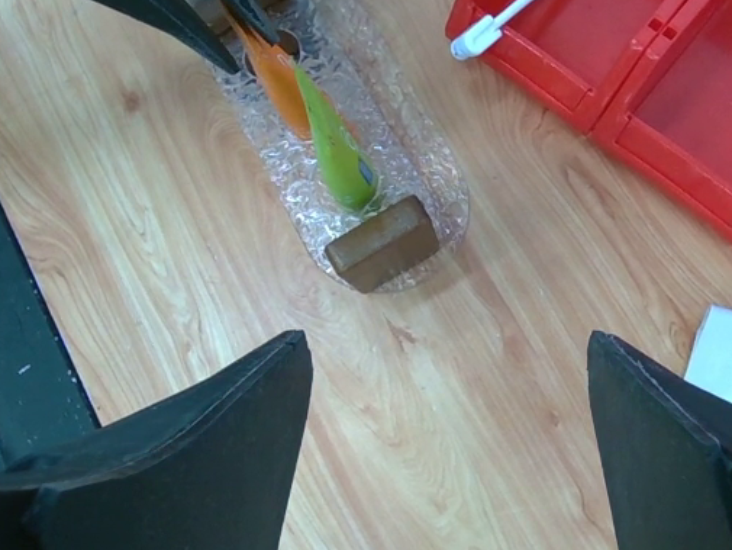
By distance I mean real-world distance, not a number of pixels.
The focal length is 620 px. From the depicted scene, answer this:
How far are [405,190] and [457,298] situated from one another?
0.080m

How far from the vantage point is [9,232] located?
0.478m

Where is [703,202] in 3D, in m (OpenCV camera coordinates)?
(0.208, -0.045, 0.358)

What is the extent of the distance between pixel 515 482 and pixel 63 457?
342mm

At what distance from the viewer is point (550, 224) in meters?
0.406

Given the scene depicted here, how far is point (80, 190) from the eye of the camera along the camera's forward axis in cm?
47.2

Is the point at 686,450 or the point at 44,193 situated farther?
the point at 44,193

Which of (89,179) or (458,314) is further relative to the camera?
(89,179)

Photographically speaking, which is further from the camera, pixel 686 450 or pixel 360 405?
pixel 360 405

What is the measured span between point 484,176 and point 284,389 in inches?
12.60

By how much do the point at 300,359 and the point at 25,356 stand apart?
14.88 inches

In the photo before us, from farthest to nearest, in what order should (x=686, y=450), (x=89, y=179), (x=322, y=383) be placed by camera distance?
1. (x=89, y=179)
2. (x=322, y=383)
3. (x=686, y=450)

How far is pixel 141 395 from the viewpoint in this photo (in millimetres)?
437

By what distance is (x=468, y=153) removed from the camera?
42.5 cm

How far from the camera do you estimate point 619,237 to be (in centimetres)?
39.6

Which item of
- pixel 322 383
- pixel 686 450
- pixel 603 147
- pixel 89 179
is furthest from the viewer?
pixel 89 179

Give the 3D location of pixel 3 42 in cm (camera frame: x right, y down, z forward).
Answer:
(-27.0, -17.5, 50.6)

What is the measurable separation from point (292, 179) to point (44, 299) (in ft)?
0.710

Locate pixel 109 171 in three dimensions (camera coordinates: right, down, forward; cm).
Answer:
(-18.0, -7.3, 47.1)

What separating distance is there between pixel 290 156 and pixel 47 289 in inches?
8.42

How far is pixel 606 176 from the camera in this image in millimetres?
404

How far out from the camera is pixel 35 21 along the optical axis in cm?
50.4

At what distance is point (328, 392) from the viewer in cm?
41.4
